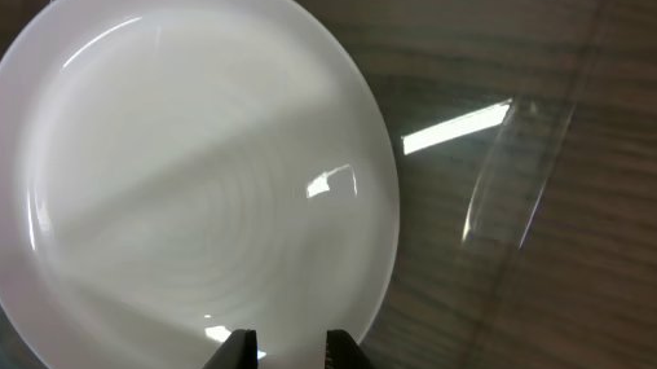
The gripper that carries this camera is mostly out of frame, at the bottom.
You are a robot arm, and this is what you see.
Operator: In this picture, the plate at (x=185, y=190) is left of the gripper or right?
Robot: Left
Operator: What is the projected distance from the fingertips to the plate at (x=185, y=190) along the approach direction? (Unit: mm) A rough figure will do. Don't use digits.
Robot: One hundred four millimetres
